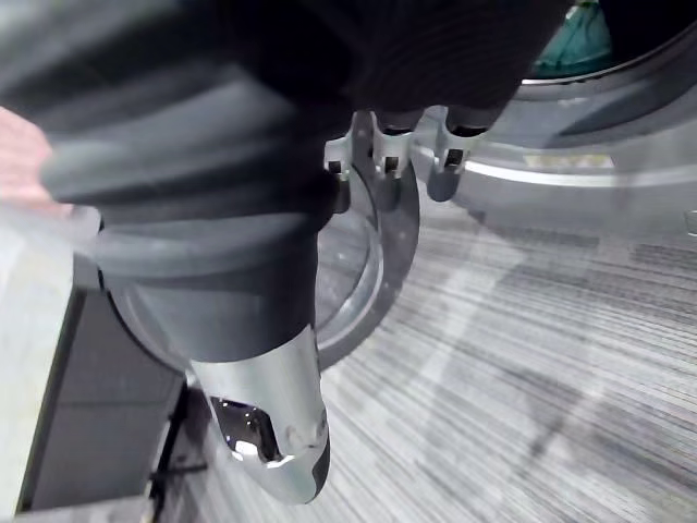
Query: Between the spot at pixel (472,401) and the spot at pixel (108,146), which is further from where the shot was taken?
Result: The spot at pixel (472,401), I'd say.
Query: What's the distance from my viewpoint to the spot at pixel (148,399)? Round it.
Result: Maybe 115 cm.
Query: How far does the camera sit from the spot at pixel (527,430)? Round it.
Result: It's 56 cm away.
